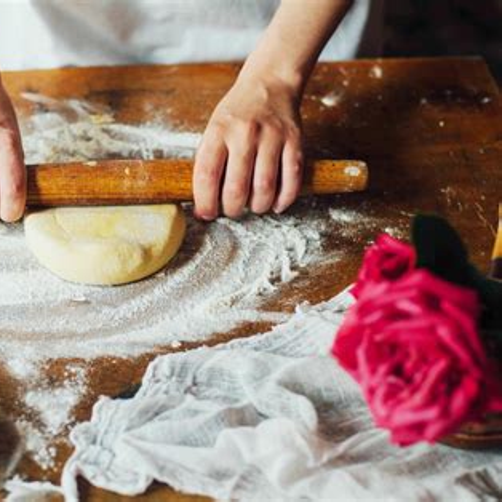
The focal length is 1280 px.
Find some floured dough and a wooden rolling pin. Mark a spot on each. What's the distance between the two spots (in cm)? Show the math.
Floured dough: at (106, 242), depth ~ 102.6 cm
Wooden rolling pin: at (106, 184), depth ~ 104.1 cm
Offset in the image plane ~ 4.7 cm
Depth offset = 104.1 - 102.6 = 1.5 cm
Straight-line distance = sqrt(offset in the image plane**2 + depth offset**2) = sqrt(4.7**2 + 1.5**2) = 4.9 cm
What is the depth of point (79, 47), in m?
1.285
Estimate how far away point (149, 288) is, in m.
1.035
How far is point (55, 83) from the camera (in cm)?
122.7
